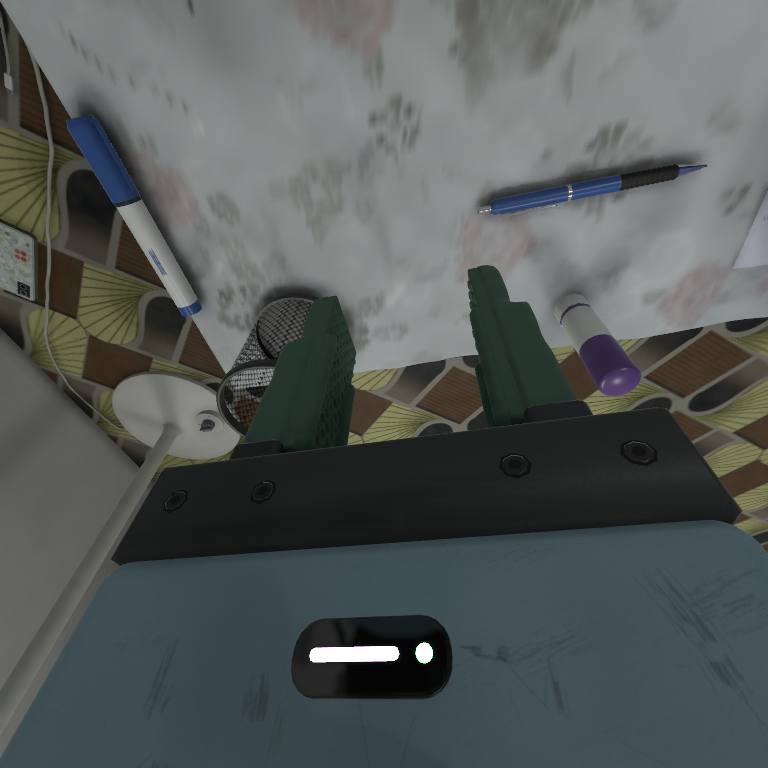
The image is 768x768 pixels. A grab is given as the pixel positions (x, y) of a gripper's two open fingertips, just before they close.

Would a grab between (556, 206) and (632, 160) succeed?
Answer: No

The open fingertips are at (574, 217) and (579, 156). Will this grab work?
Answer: Yes

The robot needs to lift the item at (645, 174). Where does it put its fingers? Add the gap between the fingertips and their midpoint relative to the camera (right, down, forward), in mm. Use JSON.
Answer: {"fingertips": [[582, 211], [588, 159]], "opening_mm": 32, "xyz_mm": [134, -131, 254]}

